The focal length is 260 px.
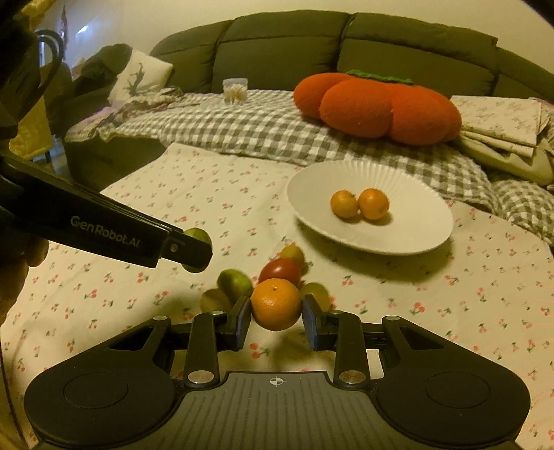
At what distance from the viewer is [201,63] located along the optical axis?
1.003 meters

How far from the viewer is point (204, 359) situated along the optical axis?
0.065 m

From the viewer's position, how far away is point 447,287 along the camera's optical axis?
0.759 ft

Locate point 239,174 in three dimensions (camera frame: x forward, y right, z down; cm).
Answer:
(44.1, -6.8, -11.4)

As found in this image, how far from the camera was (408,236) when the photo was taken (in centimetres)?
27.7

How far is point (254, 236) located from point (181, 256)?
159 millimetres

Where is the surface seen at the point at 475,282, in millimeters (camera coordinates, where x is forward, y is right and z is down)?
(232, 230, 51)

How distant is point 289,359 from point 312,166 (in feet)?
0.888

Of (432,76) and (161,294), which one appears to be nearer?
(161,294)

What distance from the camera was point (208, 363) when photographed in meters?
0.063

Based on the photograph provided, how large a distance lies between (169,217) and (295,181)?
18.2 centimetres

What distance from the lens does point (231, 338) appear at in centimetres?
9.1

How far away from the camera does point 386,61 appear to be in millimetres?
693

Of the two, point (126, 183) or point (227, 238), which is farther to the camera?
point (126, 183)

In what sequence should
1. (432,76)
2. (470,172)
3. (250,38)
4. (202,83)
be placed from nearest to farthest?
(470,172) < (432,76) < (250,38) < (202,83)

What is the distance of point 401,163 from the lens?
39.2 cm

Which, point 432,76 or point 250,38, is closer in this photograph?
point 432,76

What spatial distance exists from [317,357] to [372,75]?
517 millimetres

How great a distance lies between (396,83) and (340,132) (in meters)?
0.164

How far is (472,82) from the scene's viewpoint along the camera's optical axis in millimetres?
552

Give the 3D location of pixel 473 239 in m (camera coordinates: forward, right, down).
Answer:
(0.293, 0.280, 0.001)

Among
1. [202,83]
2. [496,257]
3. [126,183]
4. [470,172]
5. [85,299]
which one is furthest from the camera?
[202,83]

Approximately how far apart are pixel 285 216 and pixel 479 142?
500 millimetres
